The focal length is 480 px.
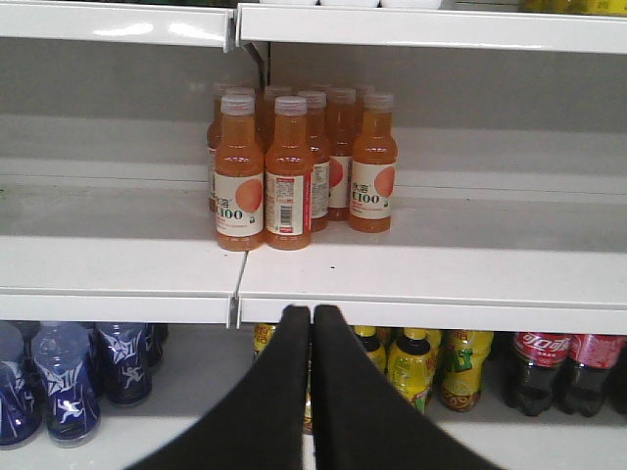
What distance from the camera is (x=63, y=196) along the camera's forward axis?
2.611ft

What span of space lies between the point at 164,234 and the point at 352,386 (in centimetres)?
63.9

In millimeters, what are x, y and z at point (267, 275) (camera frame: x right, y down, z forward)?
(-53, 68, 589)

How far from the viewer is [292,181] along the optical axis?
0.612 m

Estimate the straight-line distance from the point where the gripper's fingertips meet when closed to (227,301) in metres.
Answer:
0.439

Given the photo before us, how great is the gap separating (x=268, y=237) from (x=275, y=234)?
0.015 metres

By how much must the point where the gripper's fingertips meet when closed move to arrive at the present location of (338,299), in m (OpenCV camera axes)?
(0.031, 0.061, 0.433)

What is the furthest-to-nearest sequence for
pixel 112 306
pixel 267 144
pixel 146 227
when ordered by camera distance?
pixel 146 227, pixel 267 144, pixel 112 306

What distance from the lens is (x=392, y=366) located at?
67.8 centimetres

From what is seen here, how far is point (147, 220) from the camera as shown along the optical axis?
0.726 meters

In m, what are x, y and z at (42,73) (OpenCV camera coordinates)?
(-0.428, -0.233, 0.780)

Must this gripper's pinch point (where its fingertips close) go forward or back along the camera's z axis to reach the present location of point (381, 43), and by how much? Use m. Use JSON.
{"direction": "forward", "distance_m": 0.308}

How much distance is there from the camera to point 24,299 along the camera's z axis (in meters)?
0.534

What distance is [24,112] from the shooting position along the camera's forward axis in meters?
0.803

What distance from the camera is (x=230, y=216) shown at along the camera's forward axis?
62.7cm

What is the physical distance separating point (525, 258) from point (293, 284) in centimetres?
32.1

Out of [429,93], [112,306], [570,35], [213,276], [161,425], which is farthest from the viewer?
[429,93]

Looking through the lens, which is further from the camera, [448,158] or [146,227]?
[448,158]

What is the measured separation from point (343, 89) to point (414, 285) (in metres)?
0.302

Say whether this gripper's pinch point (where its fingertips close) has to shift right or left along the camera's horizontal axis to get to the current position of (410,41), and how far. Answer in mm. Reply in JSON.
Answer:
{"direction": "right", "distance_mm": 87}

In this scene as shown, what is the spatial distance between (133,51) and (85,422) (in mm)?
561

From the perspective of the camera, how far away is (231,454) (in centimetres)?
6.0

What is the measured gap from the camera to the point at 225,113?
0.587m

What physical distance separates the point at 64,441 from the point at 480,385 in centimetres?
63.4

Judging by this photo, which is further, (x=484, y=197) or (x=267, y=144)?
(x=484, y=197)

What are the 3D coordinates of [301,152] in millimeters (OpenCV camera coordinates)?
(-13, -85, 612)

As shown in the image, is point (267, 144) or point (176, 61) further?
point (176, 61)
